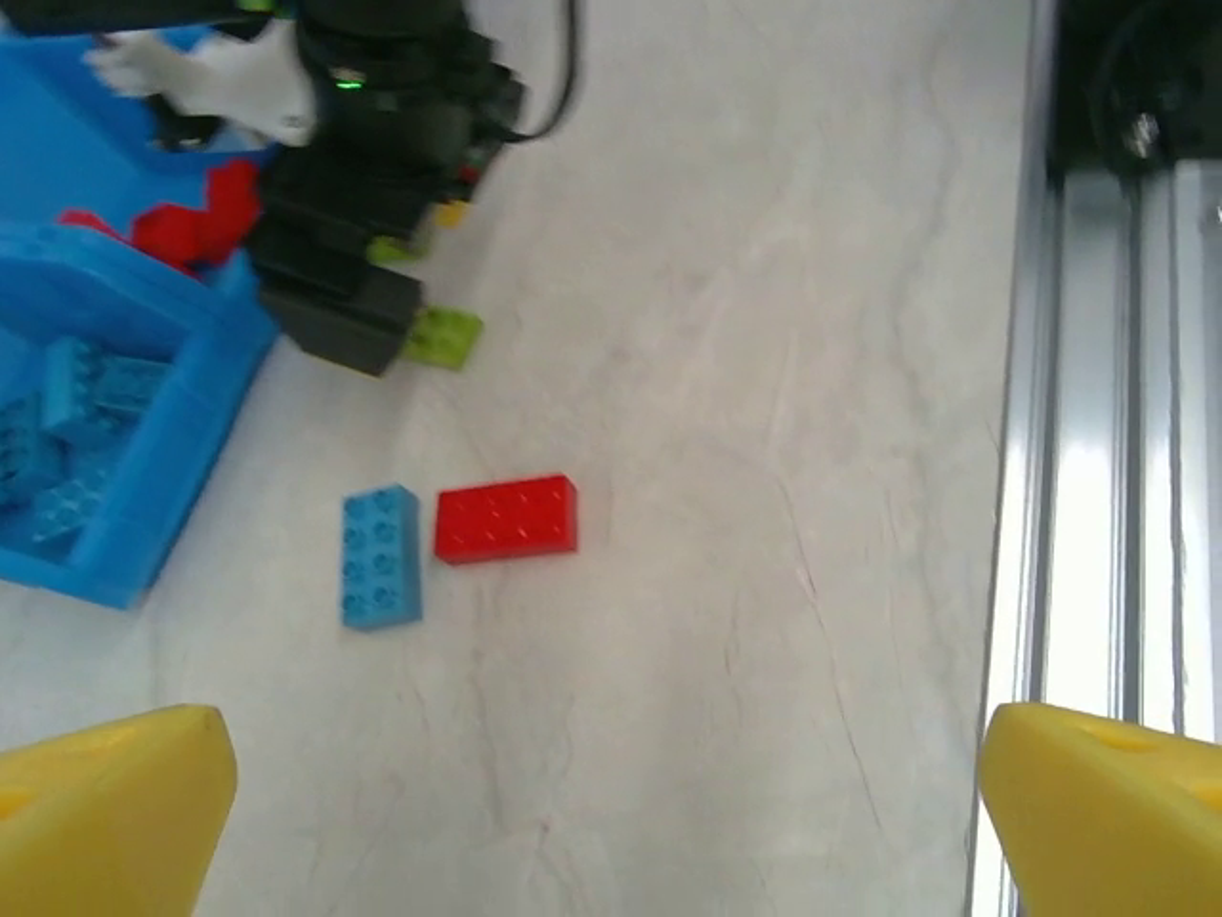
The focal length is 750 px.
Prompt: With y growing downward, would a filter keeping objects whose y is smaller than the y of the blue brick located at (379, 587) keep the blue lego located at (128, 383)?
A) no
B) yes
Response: B

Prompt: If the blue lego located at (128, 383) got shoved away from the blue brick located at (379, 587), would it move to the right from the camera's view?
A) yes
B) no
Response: B

